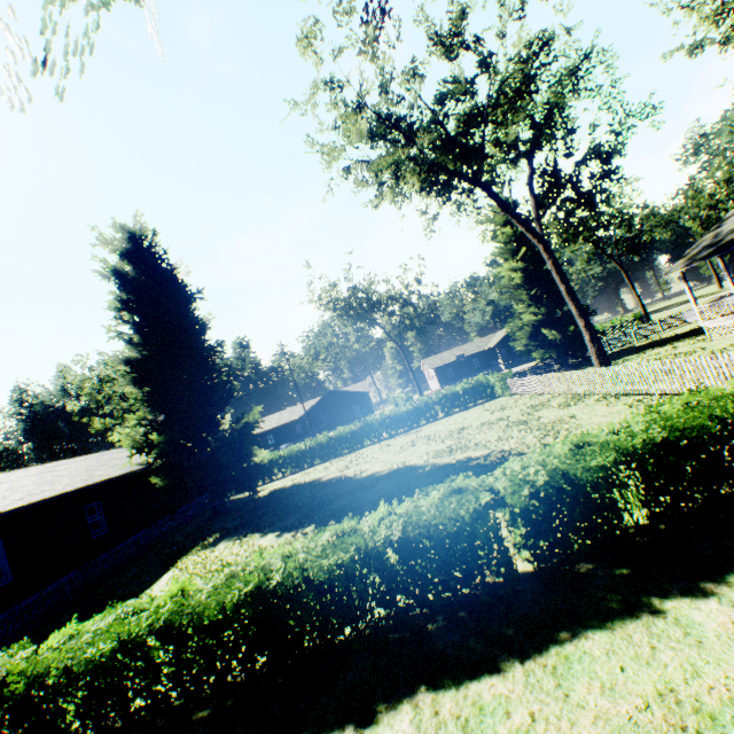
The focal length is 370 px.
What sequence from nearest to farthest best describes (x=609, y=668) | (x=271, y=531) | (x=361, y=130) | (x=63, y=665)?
(x=609, y=668), (x=63, y=665), (x=271, y=531), (x=361, y=130)

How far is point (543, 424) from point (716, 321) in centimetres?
1355

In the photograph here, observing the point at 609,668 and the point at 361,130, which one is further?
the point at 361,130

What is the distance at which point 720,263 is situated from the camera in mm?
21719

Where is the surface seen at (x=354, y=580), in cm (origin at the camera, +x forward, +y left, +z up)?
(581, 19, -339)

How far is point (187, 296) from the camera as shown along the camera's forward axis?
25.0 m

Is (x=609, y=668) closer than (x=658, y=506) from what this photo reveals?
Yes

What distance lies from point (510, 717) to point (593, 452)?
12.7 ft

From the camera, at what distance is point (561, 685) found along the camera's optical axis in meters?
4.17

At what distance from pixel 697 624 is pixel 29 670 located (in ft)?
31.3

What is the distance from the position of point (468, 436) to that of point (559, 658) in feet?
50.0

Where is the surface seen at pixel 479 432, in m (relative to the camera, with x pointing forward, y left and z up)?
(19.25, -5.93, -3.46)

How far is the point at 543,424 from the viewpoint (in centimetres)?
1609

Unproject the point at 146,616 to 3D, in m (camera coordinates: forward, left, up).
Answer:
(6.05, 3.64, -4.11)

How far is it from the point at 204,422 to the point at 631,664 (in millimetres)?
22719

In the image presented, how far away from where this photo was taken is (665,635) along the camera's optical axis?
169 inches

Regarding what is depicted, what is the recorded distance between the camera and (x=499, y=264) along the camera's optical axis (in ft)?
260

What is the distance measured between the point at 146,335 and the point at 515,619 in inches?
945

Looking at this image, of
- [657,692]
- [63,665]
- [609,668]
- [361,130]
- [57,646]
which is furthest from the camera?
[361,130]

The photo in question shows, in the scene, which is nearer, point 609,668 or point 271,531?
point 609,668

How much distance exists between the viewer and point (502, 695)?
14.1ft

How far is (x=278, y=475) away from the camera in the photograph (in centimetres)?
3212

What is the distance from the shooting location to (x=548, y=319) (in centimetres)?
3050
